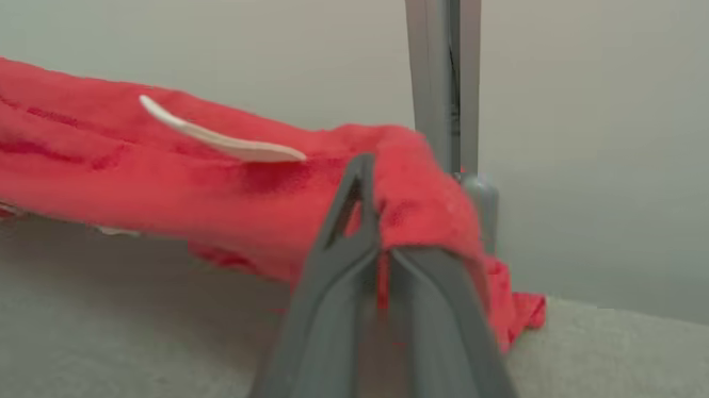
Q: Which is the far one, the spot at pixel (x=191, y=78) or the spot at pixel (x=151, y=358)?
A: the spot at pixel (x=191, y=78)
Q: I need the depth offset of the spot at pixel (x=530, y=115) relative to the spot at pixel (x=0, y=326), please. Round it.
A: 15 centimeters
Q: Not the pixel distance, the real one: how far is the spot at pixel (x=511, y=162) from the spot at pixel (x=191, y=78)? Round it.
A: 35 centimeters
